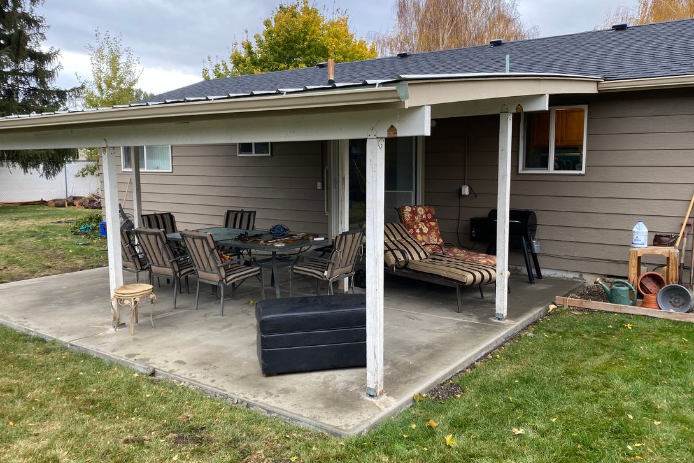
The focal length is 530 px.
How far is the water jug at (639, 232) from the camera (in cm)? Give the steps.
Opposite edges: (640, 220), (639, 248)
Real size ≈ 30.0 cm
Apparent size = √((640 - 639)² + (248 - 220)²) = 28 px
Depth = focal length × real size / apparent size = 530 × 30.0 / 28 = 567.9 cm
